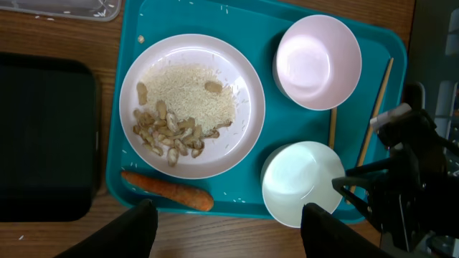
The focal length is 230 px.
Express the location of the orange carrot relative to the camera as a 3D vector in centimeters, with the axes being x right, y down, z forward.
-5.4, 8.6, 30.3

